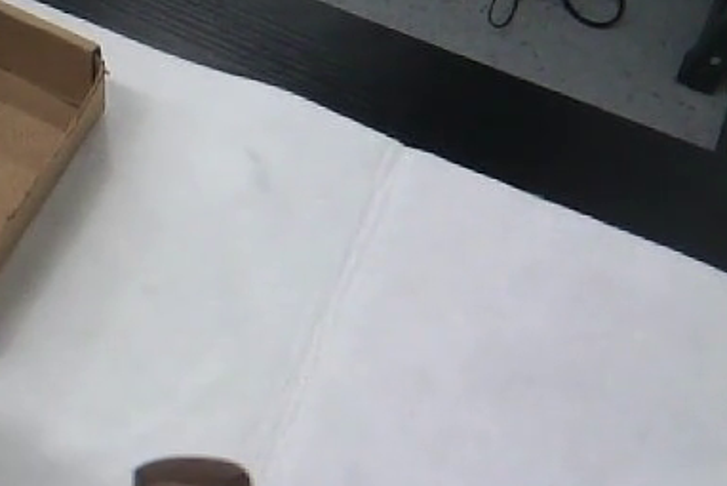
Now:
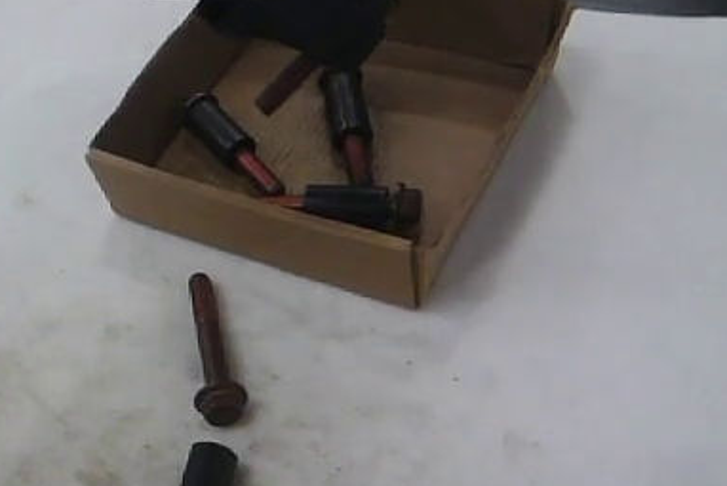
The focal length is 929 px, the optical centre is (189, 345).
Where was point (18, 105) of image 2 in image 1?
out of view
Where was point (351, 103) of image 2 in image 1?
out of view
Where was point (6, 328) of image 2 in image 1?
out of view
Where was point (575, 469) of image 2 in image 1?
out of view
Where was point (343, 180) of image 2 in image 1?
out of view
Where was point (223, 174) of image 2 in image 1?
out of view
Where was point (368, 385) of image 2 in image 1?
out of view
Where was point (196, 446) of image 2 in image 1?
out of view
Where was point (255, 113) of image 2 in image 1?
out of view
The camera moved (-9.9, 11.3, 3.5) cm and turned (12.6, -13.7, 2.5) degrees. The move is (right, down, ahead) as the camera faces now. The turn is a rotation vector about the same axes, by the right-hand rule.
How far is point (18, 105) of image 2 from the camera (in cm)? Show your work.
Match in image 1: out of view, so can't triangulate
Estimated depth ≈ 49.4 cm
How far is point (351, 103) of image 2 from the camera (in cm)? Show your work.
Match in image 1: out of view, so can't triangulate
Estimated depth ≈ 41.9 cm
